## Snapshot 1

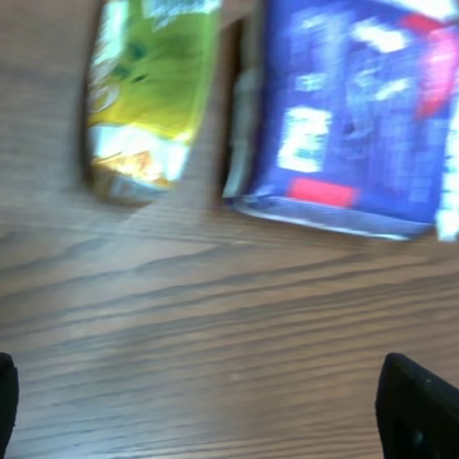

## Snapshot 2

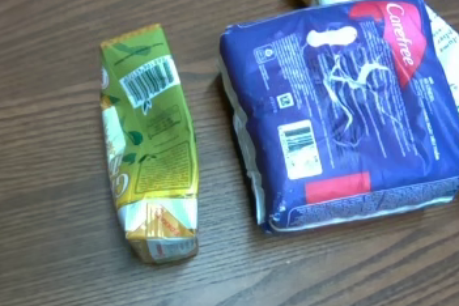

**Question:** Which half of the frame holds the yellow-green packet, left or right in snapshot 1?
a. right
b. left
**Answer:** b

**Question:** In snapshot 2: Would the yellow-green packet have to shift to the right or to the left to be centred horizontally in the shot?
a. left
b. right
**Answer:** b

